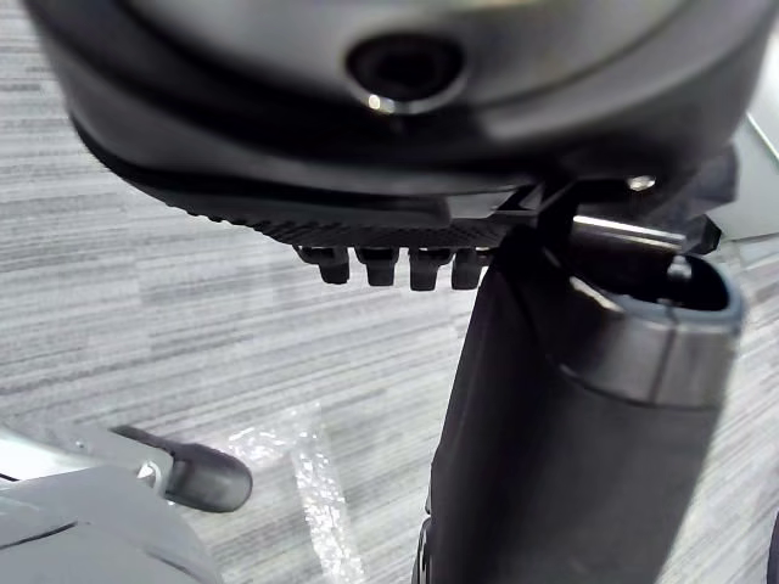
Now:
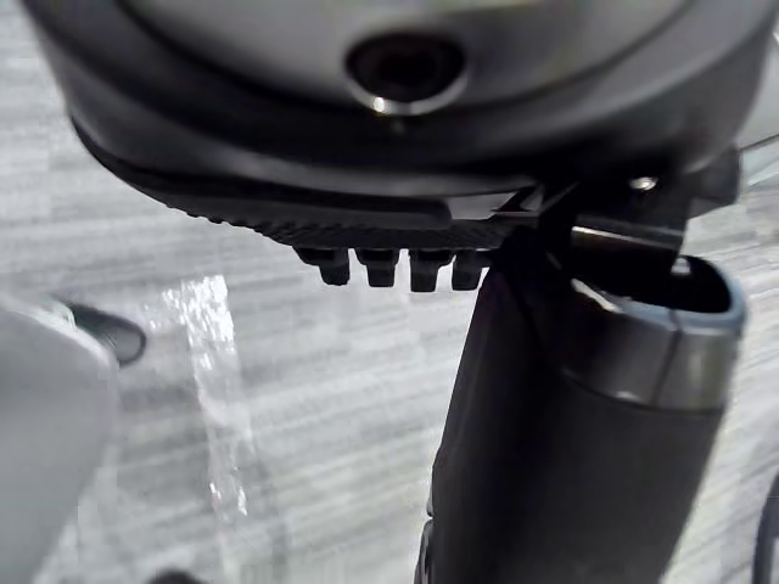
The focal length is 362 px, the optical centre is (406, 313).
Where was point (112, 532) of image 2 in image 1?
out of view
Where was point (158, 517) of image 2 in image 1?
out of view
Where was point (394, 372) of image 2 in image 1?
hidden
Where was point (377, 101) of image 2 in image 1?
moved
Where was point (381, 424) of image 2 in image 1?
hidden
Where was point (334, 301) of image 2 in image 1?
[422, 395]
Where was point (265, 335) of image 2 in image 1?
[368, 435]
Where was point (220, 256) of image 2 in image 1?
[325, 364]
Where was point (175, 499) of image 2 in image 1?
out of view
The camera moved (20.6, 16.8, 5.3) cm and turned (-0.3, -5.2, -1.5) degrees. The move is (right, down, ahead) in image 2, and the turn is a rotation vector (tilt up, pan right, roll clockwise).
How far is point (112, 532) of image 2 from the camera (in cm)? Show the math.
Same point in image 1: out of view, so can't triangulate
Depth: about 47.5 cm
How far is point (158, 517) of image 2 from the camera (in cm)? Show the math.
Same point in image 1: out of view, so can't triangulate
Depth: about 49.2 cm
